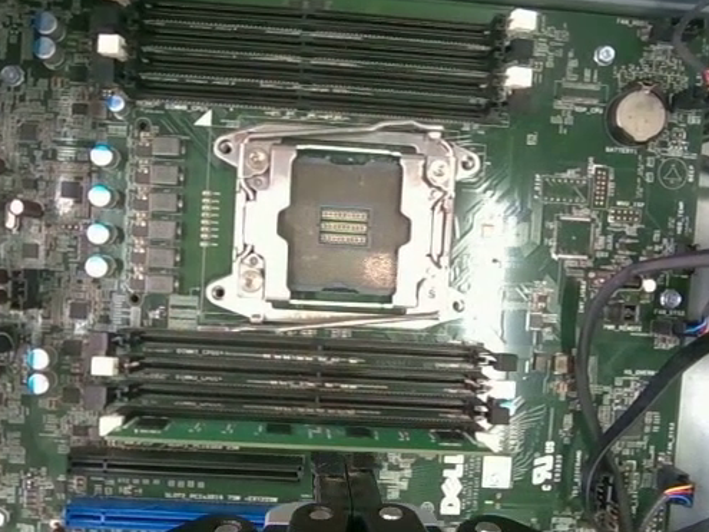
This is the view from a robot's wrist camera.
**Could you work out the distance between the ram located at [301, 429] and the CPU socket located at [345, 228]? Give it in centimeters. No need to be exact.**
8

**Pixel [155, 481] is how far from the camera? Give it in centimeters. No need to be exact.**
22

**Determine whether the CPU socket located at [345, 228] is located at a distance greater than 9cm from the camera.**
yes

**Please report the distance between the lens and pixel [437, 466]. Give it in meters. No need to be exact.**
0.23

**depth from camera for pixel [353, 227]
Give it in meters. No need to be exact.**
0.22

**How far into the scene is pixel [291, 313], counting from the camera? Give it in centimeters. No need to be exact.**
22

